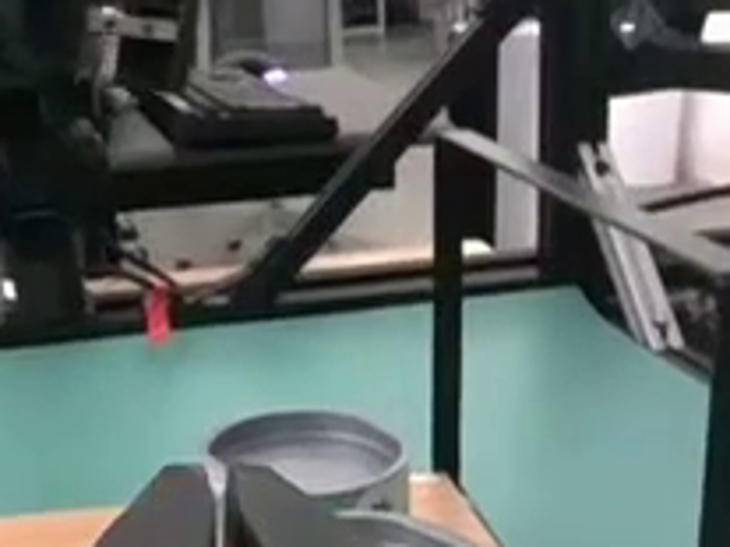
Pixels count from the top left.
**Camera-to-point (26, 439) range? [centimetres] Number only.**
59.9

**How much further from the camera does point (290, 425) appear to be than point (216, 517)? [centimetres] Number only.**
28.6

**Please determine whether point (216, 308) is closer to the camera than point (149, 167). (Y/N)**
Y

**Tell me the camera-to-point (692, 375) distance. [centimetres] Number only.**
69.0

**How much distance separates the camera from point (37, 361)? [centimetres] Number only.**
71.7

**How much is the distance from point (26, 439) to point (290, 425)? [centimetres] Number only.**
27.5

